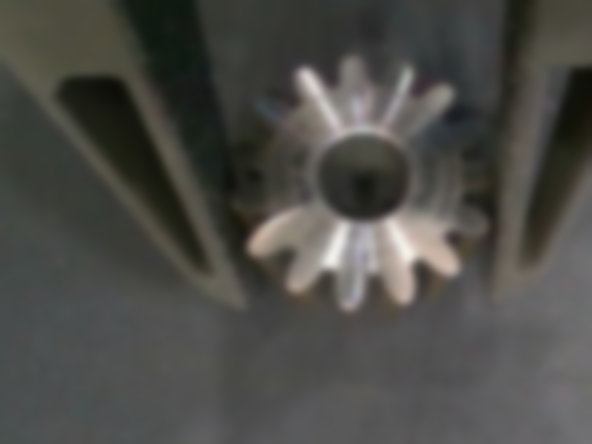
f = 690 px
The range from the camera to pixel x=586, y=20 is 66 mm.
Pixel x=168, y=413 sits 126 mm from the camera.
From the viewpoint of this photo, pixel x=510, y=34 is 79 mm away.
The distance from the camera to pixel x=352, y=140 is 111 mm.
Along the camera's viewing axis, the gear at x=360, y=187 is 112 mm out.
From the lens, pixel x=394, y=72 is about 114 mm away.
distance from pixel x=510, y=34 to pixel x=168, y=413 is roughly 87 mm
